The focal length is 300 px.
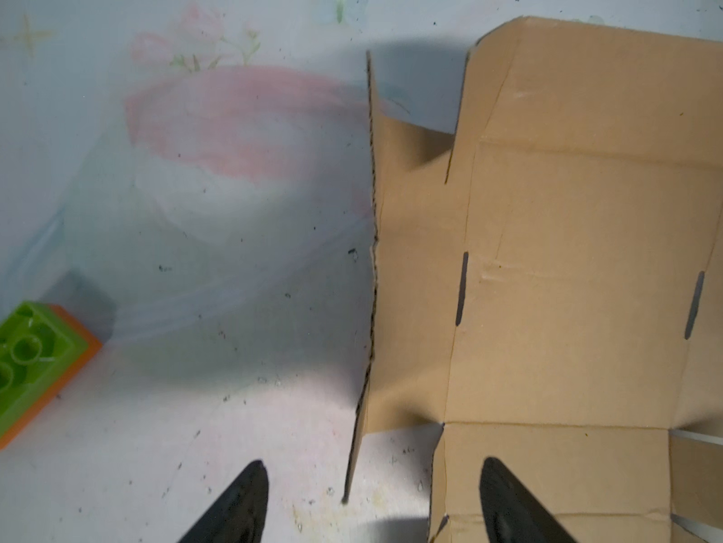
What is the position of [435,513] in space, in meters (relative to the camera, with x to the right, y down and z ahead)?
(0.041, 0.125, 0.158)

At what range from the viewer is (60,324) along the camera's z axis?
15.7 cm

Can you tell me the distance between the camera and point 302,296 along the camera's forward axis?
19.0cm

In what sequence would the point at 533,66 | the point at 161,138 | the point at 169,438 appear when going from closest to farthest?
the point at 533,66
the point at 169,438
the point at 161,138

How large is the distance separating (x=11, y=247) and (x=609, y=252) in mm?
353

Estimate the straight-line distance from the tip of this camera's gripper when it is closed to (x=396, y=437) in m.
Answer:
0.094

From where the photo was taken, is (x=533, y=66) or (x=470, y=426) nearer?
(x=533, y=66)

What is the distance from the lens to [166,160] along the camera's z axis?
0.662ft

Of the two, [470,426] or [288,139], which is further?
[288,139]

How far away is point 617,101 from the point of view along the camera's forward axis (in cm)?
15.1

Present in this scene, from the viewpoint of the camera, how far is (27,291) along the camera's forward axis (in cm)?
17.8

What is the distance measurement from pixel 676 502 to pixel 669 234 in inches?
6.22

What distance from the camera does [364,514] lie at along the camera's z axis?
16.5 centimetres

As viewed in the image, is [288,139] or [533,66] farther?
[288,139]

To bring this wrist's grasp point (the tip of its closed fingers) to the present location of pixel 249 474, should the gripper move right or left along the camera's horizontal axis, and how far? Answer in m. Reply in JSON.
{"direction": "left", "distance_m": 0.034}

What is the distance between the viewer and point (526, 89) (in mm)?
149

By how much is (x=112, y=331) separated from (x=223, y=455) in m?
0.092

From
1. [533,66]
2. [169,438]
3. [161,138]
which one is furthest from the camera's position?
[161,138]

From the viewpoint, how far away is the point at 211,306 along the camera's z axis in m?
0.184

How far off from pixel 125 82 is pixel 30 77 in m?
0.054

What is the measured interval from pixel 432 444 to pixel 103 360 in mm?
195

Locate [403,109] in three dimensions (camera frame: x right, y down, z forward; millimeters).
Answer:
(30, -106, 224)

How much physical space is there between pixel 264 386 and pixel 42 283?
137mm

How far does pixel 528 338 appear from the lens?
183 mm

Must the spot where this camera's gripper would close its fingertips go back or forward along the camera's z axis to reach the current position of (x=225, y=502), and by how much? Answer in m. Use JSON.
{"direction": "back", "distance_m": 0.017}

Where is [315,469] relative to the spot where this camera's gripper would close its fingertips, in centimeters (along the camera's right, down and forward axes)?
(-2.9, 4.8, 7.9)

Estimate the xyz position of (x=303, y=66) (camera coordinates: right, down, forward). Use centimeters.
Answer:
(-4.0, -13.1, 22.4)
